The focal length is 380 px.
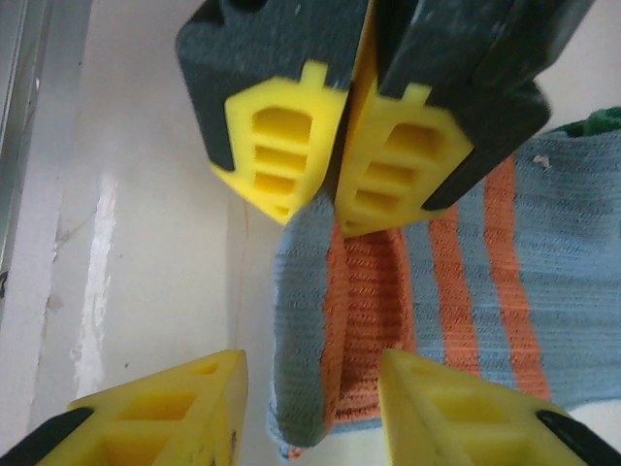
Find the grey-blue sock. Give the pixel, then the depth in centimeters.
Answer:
(543,292), 13.2 centimeters

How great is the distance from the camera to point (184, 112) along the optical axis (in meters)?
0.126

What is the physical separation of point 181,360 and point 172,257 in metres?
0.031

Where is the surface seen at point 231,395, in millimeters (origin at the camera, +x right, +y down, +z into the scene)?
(-16, 34, 79)

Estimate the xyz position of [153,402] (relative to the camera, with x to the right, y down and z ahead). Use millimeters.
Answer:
(-30, 32, 72)

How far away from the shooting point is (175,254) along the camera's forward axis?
4.60 inches

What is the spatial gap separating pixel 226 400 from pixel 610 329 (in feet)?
0.447

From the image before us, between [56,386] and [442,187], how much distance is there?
0.372ft

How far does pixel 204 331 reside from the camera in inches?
4.48

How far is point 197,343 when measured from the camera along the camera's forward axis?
113 millimetres

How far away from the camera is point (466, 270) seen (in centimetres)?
12.8

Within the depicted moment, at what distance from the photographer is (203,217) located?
0.120 m

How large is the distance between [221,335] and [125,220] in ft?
0.151

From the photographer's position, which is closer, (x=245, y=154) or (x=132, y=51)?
(x=245, y=154)

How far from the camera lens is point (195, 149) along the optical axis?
125 millimetres

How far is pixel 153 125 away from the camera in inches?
4.88

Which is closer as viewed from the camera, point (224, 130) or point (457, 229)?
point (224, 130)

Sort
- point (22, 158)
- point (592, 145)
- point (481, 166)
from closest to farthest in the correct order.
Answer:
point (481, 166) → point (22, 158) → point (592, 145)
